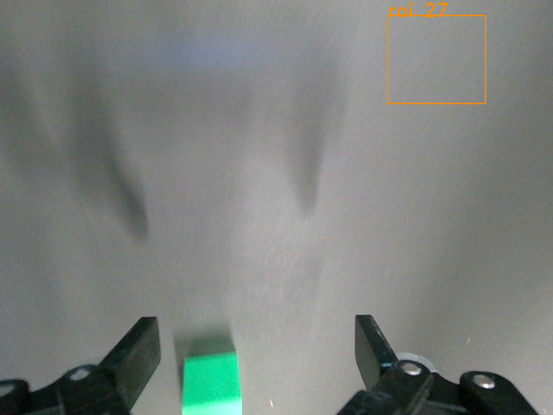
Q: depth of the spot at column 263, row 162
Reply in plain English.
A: Its depth is about 6.8 inches.
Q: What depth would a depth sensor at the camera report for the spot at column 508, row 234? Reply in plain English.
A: The camera is 8.8 inches from the spot at column 508, row 234.
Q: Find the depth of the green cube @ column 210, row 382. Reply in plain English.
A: It's about 8.4 inches away.
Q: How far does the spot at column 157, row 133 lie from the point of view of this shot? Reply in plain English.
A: Depth: 6.2 inches.
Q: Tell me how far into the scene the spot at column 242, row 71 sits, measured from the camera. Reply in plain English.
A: About 6.0 inches.
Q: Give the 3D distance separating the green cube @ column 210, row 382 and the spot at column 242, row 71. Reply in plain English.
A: Straight line: 7.3 inches.
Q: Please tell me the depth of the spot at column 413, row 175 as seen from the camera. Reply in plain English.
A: That's 7.6 inches.
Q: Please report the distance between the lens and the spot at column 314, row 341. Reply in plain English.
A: Looks like 9.5 inches.
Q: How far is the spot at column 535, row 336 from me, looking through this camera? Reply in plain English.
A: It's 11.1 inches away.
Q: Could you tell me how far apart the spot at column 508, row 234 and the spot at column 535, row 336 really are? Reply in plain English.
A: Around 4.9 inches.
